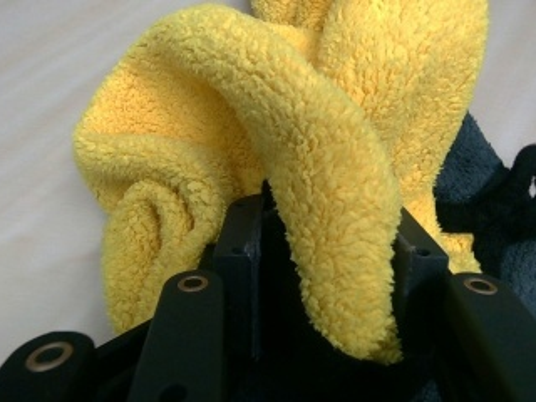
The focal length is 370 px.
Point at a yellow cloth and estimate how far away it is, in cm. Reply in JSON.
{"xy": [309, 96], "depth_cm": 7.6}
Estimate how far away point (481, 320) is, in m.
0.060
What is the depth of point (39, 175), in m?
0.126
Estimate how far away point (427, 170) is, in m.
0.102
